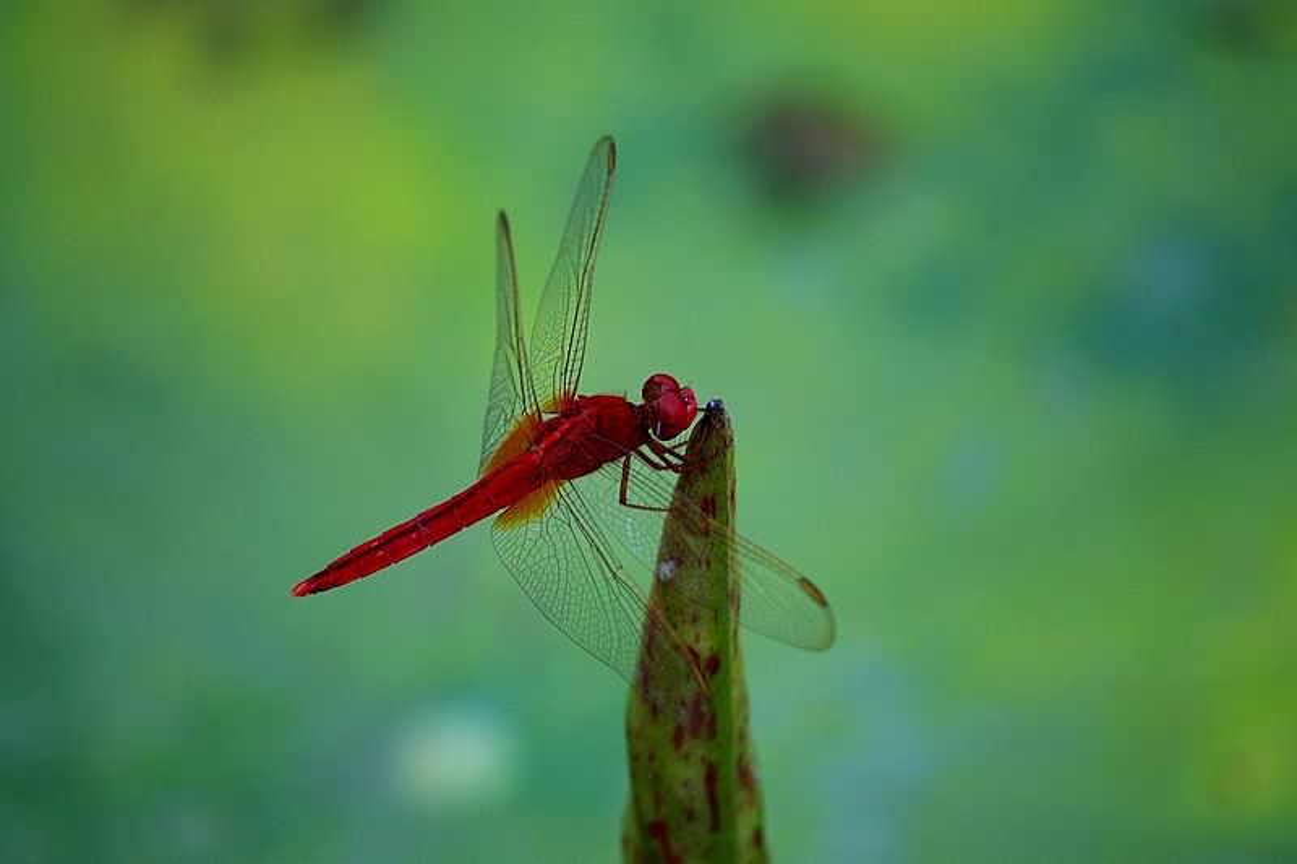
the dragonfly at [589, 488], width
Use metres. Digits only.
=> 0.058
